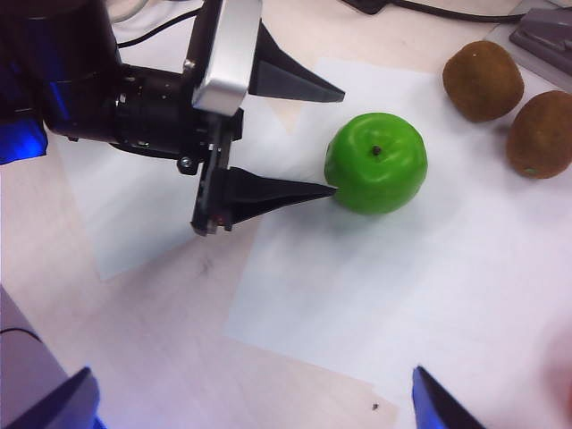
The grey stapler located at (542, 33) lies roughly 0.43 metres from the fingertips.
The kiwi located at (483, 84) lies roughly 0.34 metres from the fingertips.
